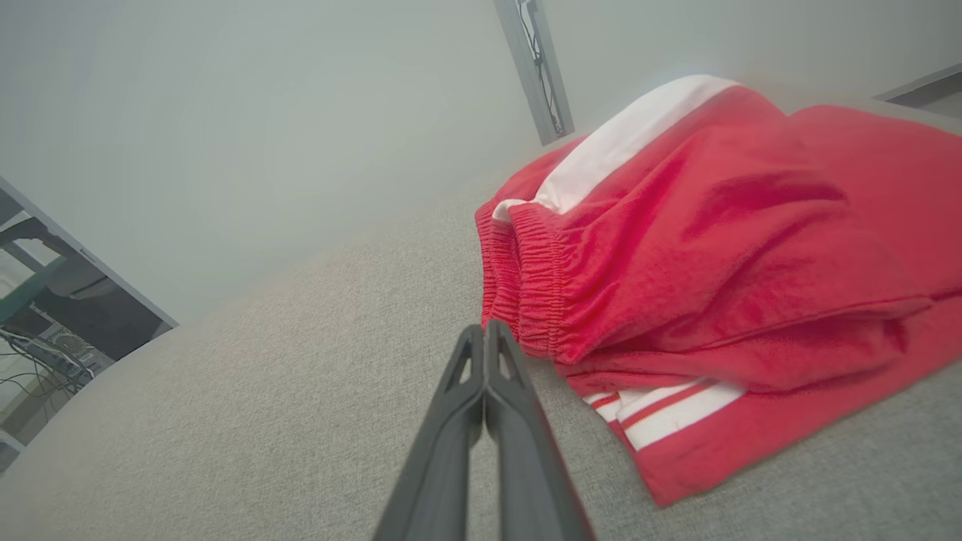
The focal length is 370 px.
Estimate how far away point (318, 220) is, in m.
0.733
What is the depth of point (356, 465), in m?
0.190
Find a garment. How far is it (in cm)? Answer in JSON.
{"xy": [713, 255], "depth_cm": 14.1}
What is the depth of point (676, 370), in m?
0.145
